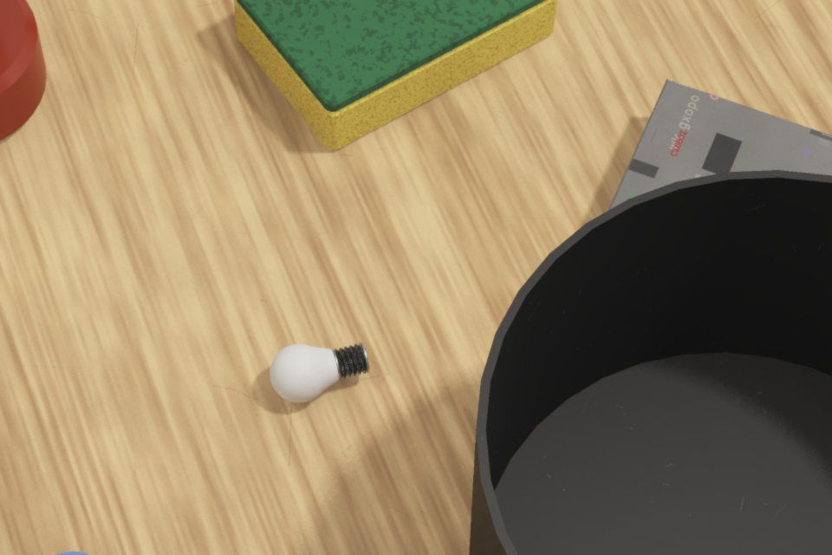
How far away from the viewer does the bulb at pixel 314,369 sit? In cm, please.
72.4 cm
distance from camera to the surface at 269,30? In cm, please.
79.0 cm
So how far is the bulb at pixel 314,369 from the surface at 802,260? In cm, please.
17.9 cm
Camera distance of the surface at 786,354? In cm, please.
74.5 cm
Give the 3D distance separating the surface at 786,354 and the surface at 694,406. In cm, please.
4.1 cm
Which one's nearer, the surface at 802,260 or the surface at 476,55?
The surface at 802,260
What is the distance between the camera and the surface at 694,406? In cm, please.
73.7 cm
